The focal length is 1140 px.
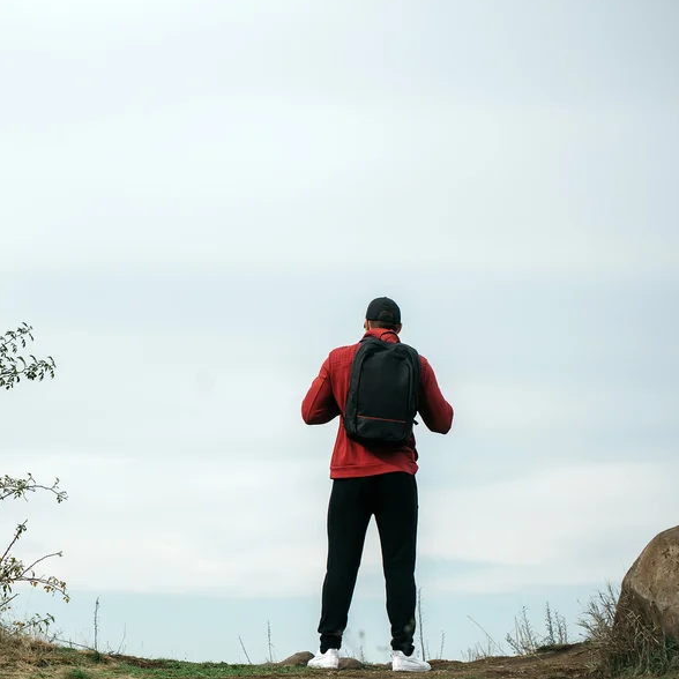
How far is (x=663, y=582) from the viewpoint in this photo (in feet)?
26.6

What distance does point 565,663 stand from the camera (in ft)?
31.0

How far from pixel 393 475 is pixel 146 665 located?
2565mm

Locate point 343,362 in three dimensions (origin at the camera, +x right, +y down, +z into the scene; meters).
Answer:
(0.03, 0.18, 9.16)

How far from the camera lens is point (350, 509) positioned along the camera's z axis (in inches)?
358

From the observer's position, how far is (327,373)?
9.20m

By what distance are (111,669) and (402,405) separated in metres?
3.00

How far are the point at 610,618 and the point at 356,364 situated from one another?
2752 millimetres

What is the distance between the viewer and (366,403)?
887cm

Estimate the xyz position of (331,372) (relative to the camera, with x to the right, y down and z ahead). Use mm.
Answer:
(-60, 266, 9164)

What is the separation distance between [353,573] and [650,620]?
7.75 ft

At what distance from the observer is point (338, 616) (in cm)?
911

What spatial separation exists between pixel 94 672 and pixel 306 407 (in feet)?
8.54

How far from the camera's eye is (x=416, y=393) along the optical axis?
9.02m

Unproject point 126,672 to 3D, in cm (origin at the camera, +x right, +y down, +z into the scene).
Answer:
(-158, 247, 844)

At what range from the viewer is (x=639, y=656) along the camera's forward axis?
807 centimetres

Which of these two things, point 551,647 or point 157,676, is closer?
point 157,676

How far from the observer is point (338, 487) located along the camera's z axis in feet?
30.0

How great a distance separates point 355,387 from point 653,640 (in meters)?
2.87
